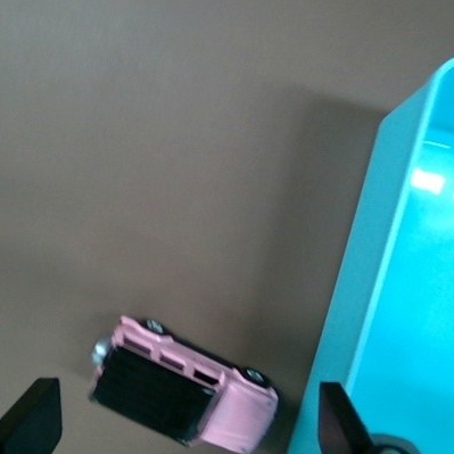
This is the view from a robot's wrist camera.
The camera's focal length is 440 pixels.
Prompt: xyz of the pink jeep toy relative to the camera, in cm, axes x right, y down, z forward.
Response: (-3.7, 9.9, 28.4)

